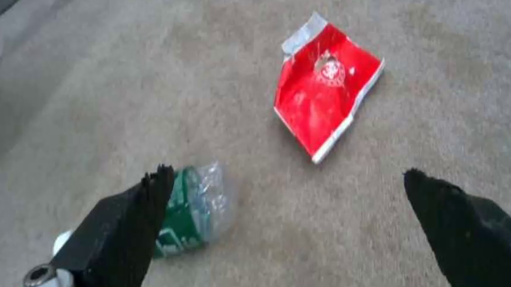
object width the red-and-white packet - 9.3 cm
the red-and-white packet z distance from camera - 33.2 cm
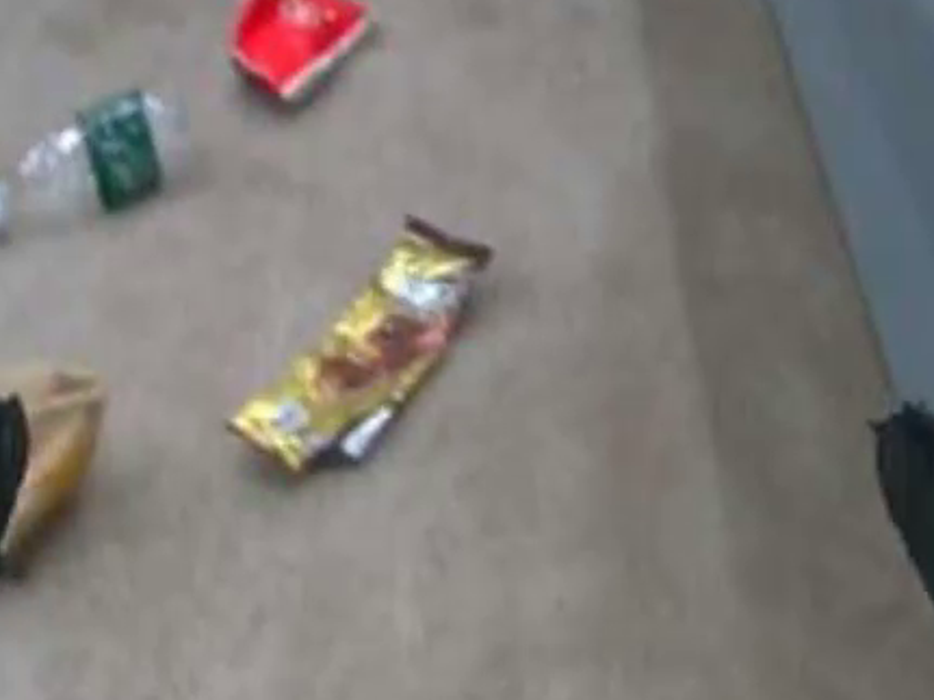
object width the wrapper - 7.6 cm
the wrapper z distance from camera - 71.3 cm
